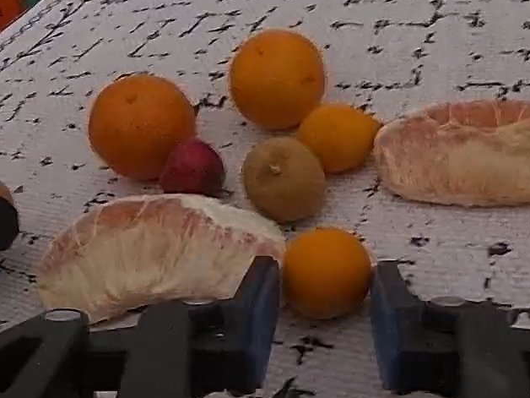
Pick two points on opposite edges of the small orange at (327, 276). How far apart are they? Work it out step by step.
Real size ≈ 2.5 cm
Opposite edges: (324, 320), (331, 227)
Size in the image = √((331 - 324)² + (320 - 227)²) = 93 px
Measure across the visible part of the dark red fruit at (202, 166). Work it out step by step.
Real size ≈ 2.1 cm
Opposite edges: (165, 163), (225, 168)
Size in the image = √((225 - 165)² + (168 - 163)²) = 60 px
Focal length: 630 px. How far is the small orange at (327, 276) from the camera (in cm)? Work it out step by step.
Depth = focal length · real size / size in the image = 630 · 2.5 / 93 = 16.9 cm
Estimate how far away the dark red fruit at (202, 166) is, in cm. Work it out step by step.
Depth = focal length · real size / size in the image = 630 · 2.1 / 60 = 22.1 cm
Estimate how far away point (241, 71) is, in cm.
23.6
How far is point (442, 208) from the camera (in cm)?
19.5
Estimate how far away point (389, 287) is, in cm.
11.2
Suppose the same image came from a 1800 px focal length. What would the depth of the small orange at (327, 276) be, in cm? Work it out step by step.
Depth = focal length · real size / size in the image = 1800 · 2.5 / 93 = 48.4 cm
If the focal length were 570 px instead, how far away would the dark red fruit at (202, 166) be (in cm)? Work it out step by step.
Depth = focal length · real size / size in the image = 570 · 2.1 / 60 = 19.9 cm
